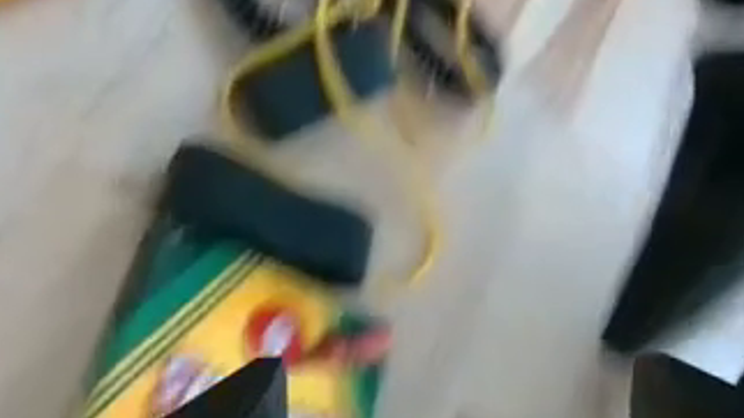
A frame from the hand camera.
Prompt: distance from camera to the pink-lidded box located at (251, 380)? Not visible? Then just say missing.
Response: missing

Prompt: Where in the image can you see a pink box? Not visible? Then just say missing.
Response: missing

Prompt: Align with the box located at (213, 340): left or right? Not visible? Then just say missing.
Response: left

